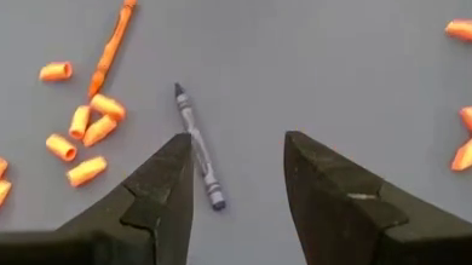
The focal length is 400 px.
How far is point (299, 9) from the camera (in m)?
0.313
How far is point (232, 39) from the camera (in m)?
0.303
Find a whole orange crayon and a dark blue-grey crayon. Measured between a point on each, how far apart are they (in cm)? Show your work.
Whole orange crayon: at (130, 1), depth ≈ 31.9 cm
Dark blue-grey crayon: at (202, 157), depth ≈ 25.8 cm
Offset in the image plane ≈ 13.0 cm
Depth offset = 31.9 − 25.8 = 6.1 cm
Total distance = √(offset in the image plane² + depth offset²) = √(13.0² + 6.1²) = 14.4 cm
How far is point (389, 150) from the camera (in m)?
0.255
